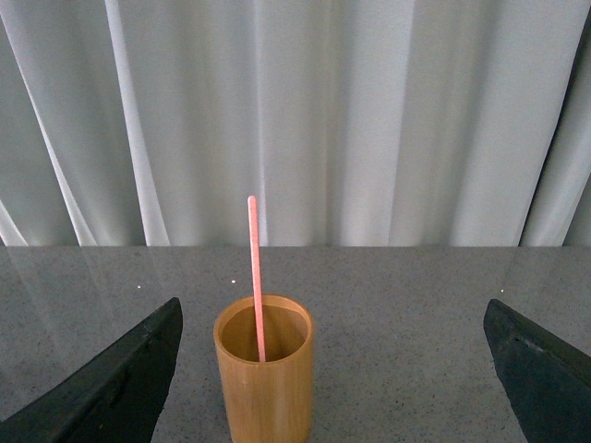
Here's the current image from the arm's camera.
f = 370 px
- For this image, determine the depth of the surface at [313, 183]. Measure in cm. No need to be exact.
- That's 60 centimetres.
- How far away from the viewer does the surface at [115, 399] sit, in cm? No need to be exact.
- Around 7 centimetres.
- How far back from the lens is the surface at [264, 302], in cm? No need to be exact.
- Depth: 33 centimetres.
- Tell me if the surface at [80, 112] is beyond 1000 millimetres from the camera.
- no
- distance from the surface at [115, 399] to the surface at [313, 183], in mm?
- Best guess: 540 millimetres.
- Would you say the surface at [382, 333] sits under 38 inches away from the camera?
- yes
